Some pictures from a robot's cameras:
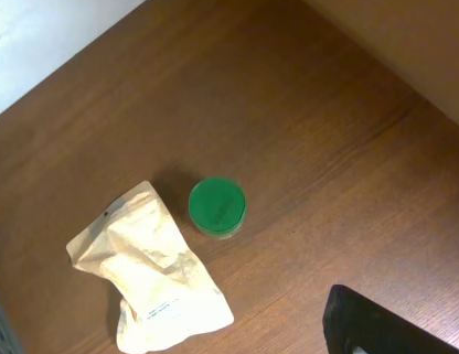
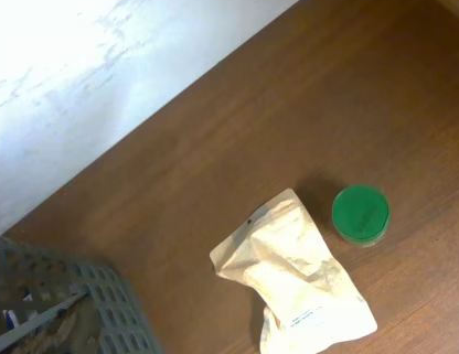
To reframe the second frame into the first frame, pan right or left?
Right.
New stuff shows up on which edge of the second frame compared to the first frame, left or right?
Left.
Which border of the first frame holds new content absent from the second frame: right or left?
Right.
